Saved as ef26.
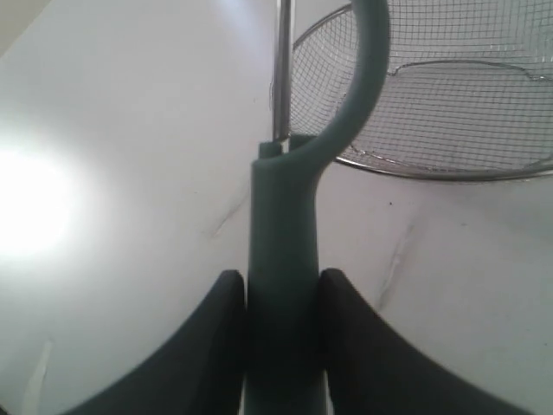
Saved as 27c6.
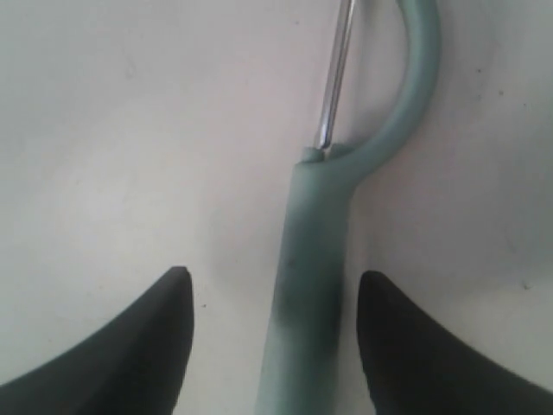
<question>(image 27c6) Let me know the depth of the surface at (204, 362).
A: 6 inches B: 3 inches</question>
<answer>A</answer>
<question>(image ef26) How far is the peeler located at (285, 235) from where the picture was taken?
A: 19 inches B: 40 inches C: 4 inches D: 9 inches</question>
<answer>C</answer>
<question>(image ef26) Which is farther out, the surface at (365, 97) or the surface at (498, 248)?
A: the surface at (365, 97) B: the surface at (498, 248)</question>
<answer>B</answer>
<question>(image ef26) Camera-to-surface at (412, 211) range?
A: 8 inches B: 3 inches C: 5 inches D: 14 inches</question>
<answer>D</answer>
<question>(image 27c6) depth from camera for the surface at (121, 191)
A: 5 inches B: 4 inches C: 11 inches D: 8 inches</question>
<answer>A</answer>
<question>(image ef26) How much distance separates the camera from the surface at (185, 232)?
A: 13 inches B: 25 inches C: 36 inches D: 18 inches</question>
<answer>D</answer>
